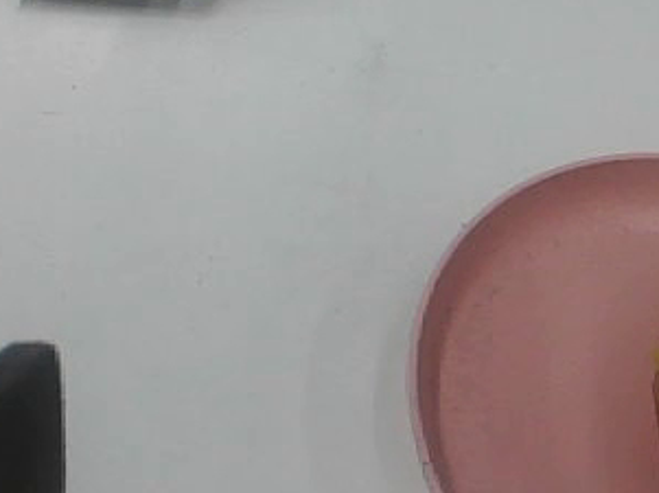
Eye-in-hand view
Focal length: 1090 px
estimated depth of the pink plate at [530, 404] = 15.7 inches
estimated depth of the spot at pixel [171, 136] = 19.0 inches
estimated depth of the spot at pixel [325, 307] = 16.8 inches
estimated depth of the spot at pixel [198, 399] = 16.0 inches
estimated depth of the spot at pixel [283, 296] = 17.0 inches
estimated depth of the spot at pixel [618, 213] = 17.3 inches
